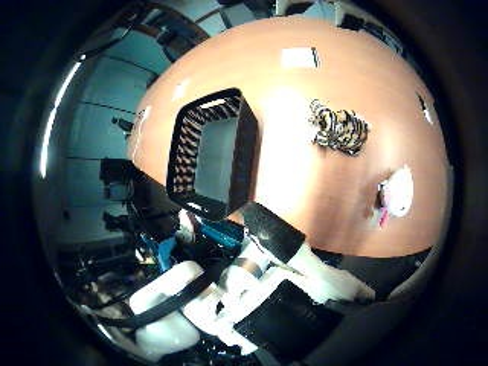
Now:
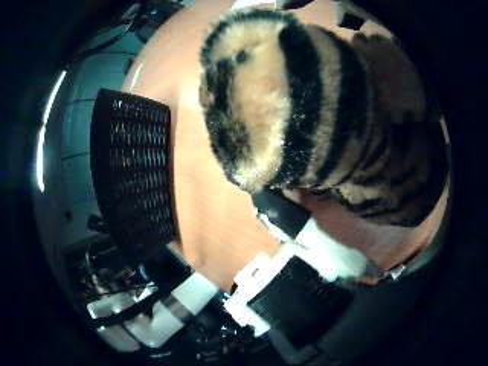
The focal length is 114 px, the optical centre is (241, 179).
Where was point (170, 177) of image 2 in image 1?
[255, 155]
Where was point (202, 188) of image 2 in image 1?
[285, 155]
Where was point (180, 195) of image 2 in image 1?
[265, 164]
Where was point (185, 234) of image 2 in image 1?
[261, 193]
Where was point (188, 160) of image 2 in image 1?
[275, 144]
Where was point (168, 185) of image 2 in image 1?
[252, 160]
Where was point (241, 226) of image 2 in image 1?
[307, 169]
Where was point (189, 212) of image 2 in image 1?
[272, 173]
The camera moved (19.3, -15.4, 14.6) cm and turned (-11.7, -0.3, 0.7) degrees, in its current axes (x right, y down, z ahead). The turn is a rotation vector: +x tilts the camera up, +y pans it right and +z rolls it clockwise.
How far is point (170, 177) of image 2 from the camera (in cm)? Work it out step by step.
In image 1: (255, 155)
Lens distortion: too large to triangulate
Depth by eye ≈ 21.0 cm
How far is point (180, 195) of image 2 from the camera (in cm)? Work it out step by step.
In image 1: (265, 164)
Lens distortion: small
Corrected for the turn = (265, 164) rotated by (11.7, 0.3, -0.7) degrees = (267, 139)
Parallax in x = 267 − 180 = 87 px
Pixels from centre = 267 − 241 = 26 px
Depth = (focal length × move right − pixels from centre × move ahead) ÷ parallax = (114 × 19.3 − 26 × 14.6) ÷ 87 = (2200.2 − 379.6) ÷ 87 = 1820.6 ÷ 87 = 20.9 cm
